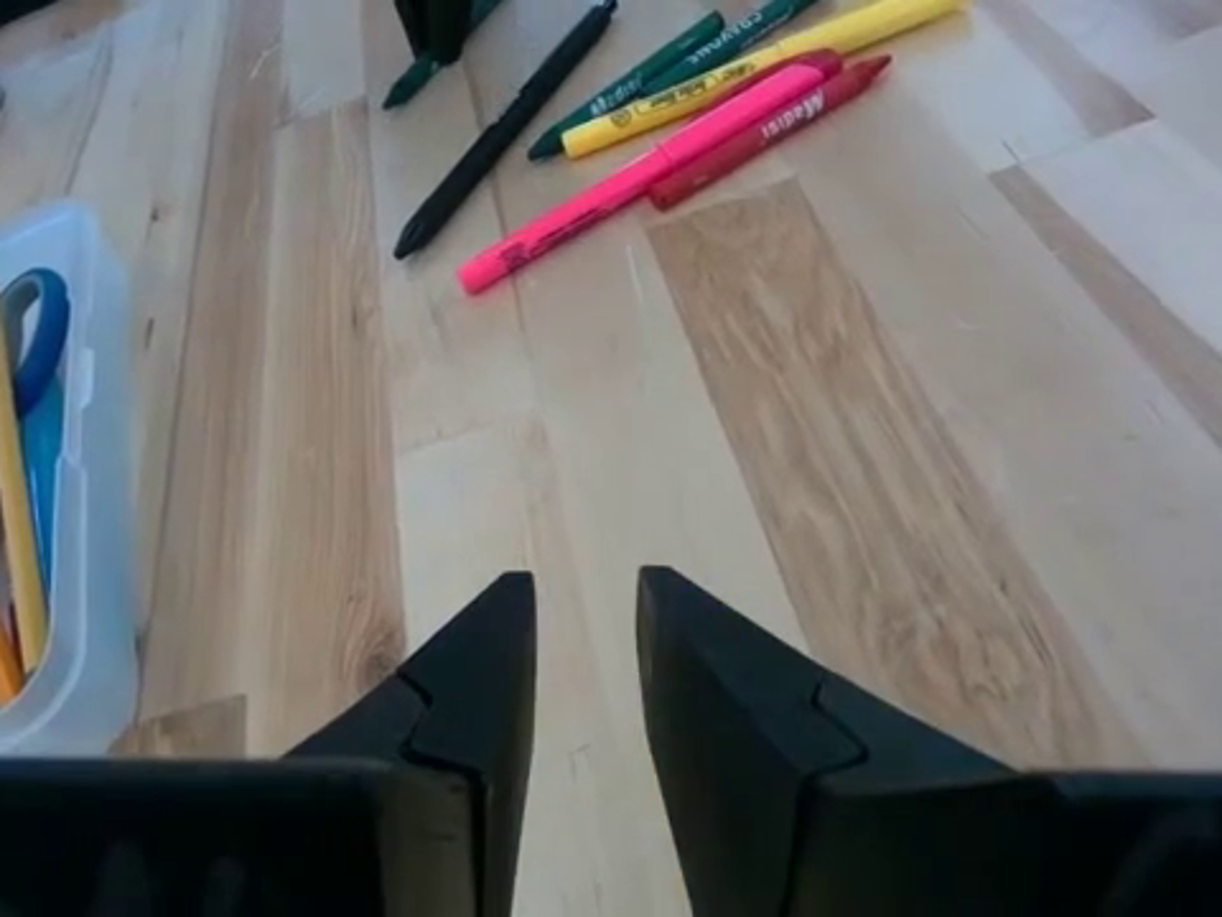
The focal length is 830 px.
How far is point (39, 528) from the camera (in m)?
0.233
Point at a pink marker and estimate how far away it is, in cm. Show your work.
Location: (810, 67)
Edge pixels: (461, 285), (835, 53)
Apparent size = √((835 − 461)² + (285 − 53)²) = 440 px
Actual size ≈ 13.8 cm
Depth = focal length × actual size ÷ apparent size = 830 × 13.8 ÷ 440 = 26.0 cm
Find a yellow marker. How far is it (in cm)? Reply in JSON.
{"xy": [693, 92], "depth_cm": 27.1}
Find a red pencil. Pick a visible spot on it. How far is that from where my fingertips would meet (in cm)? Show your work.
Where the fingertips would meet: at (591, 611), depth ≈ 11.0 cm
Red pencil: at (721, 161), depth ≈ 25.3 cm
Forward = object depth − fingertip depth = 25.3 − 11.0 = 14.3 cm
Right of the fingertips ≈ 5.3 cm
Down from the fingertips ≈ -11.3 cm
Distance = √(forward² + right² + down²) = √(14.3² + 5.3² + (-11.3)²) = 19.0 cm
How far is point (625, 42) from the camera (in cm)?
31.4
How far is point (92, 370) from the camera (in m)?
0.243
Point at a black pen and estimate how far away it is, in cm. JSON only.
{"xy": [484, 154], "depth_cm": 29.1}
